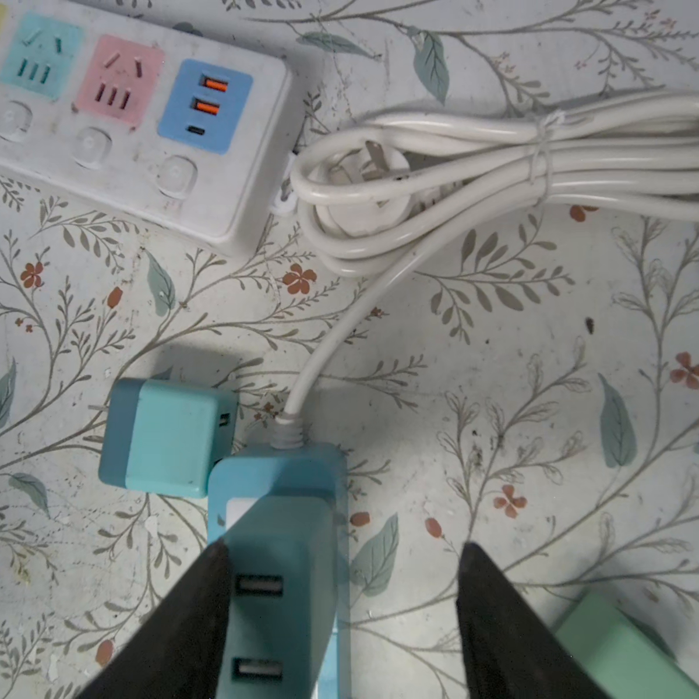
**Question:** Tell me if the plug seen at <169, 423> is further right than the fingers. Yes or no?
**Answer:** No.

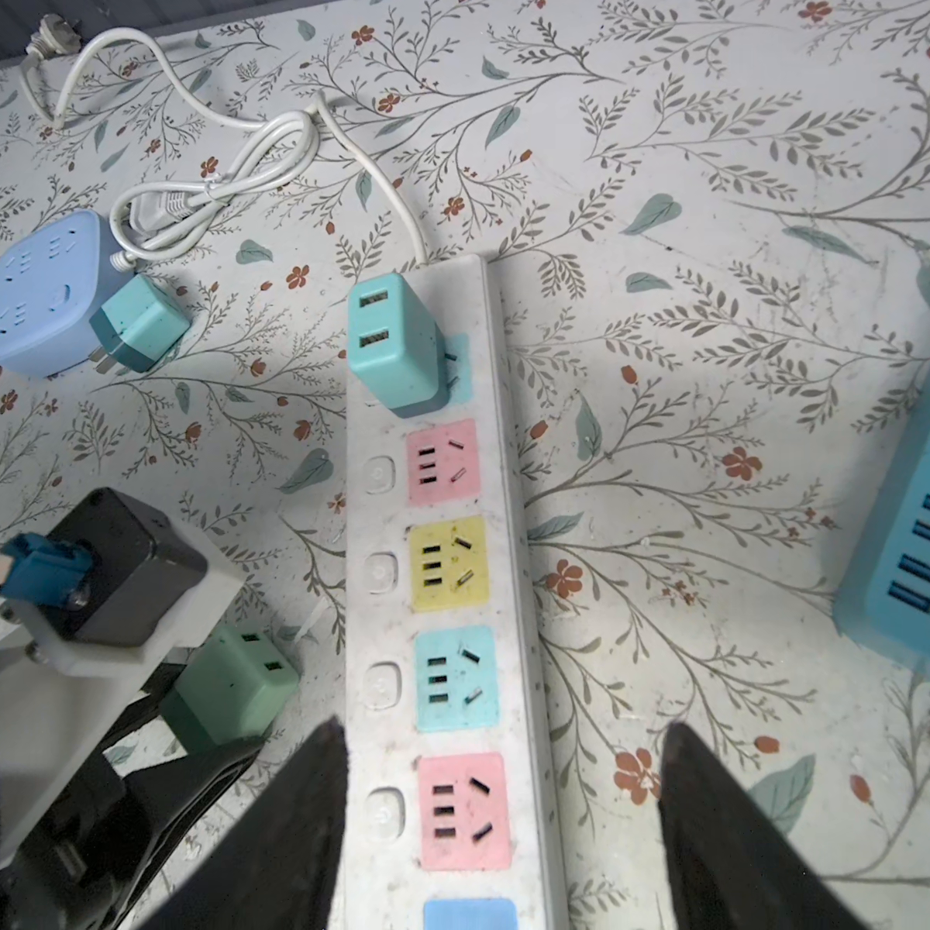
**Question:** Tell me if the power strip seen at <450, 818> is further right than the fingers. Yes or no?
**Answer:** No.

